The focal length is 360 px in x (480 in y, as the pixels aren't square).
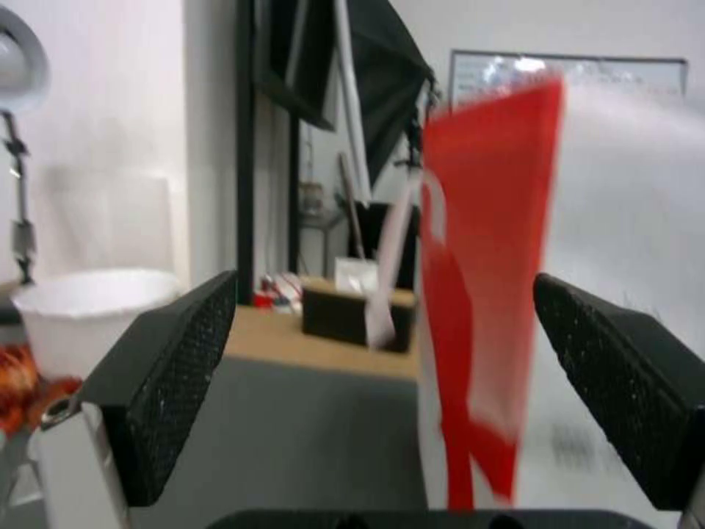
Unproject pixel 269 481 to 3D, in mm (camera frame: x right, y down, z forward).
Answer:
(-91, 173, 383)

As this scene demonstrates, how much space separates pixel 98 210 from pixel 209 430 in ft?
2.207

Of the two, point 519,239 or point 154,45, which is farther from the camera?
point 154,45

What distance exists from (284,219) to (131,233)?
2.149 ft

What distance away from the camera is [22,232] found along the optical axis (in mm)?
743

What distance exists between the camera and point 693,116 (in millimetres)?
129

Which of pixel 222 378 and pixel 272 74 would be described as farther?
pixel 272 74

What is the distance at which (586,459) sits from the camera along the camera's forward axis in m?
0.155

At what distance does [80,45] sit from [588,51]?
266.2 cm

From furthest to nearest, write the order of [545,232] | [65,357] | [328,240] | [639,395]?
[328,240] > [65,357] > [545,232] > [639,395]

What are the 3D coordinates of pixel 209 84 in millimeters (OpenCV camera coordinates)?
(-360, -345, 884)

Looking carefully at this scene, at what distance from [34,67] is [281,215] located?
0.854 metres

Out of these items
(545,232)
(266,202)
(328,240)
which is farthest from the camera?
(328,240)

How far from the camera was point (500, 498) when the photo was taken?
16.9cm

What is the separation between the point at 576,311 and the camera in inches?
3.85

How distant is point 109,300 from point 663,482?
2.576ft

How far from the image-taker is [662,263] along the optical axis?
5.29 inches

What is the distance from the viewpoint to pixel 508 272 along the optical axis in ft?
0.497

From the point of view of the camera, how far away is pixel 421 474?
0.407m

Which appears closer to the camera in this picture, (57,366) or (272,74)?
(57,366)

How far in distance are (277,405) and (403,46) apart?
45.28 inches

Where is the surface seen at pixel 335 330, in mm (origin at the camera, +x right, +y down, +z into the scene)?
(-34, 93, 707)

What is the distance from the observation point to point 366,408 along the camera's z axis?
51.9 centimetres
